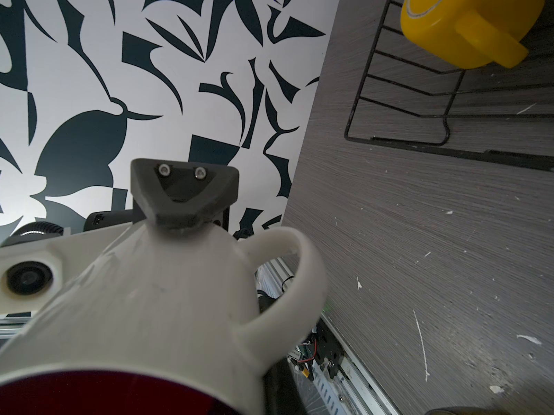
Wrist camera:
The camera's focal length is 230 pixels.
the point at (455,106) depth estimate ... 31 cm
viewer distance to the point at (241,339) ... 7 cm
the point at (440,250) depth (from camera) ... 31 cm
